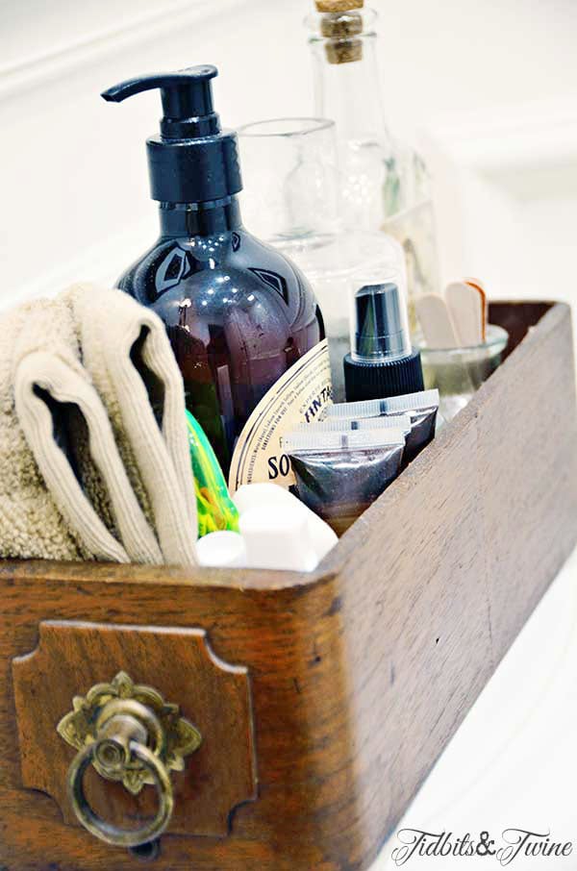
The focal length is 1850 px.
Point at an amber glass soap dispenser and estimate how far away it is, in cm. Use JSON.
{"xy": [220, 279], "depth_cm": 69.9}
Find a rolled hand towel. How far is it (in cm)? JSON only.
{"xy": [140, 408], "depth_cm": 62.2}
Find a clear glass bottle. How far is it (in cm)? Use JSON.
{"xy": [372, 144], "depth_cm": 88.7}
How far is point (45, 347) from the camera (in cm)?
62.3
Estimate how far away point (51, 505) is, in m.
0.641
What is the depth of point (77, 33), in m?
0.894
